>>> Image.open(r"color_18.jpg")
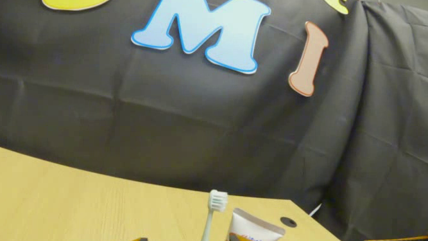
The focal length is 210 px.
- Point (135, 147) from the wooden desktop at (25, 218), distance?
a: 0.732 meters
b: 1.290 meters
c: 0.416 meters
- c
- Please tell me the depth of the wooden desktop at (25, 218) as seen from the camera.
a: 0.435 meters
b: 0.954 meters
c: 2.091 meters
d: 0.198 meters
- d
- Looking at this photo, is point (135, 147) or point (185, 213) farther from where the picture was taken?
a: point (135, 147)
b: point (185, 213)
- a
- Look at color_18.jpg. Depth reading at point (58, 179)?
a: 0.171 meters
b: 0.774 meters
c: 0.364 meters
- c
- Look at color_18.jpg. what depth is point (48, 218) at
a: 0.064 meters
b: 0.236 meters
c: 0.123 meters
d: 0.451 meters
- b
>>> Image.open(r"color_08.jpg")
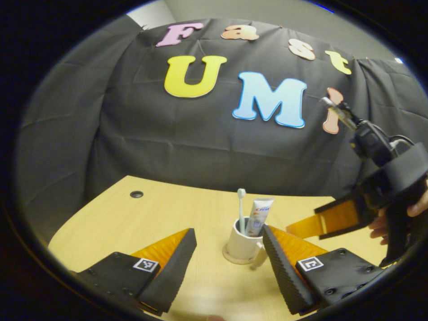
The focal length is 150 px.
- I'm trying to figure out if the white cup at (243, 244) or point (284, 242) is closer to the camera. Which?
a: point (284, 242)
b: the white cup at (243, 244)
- a
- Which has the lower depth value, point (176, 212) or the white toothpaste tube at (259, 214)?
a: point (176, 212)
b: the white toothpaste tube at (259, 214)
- b
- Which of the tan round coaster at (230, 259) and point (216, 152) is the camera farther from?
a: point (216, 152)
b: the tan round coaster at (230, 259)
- a
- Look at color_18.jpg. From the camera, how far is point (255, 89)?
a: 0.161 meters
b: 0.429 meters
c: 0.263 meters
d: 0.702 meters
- d
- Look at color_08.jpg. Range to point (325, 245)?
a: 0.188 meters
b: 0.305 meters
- b
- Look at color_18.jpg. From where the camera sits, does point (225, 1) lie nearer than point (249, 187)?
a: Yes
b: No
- a
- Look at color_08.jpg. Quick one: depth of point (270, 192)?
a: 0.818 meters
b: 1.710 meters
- a
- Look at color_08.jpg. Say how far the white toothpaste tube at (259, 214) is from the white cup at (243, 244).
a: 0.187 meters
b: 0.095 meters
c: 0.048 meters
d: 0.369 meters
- b
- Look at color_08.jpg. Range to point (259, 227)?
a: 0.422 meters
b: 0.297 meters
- b
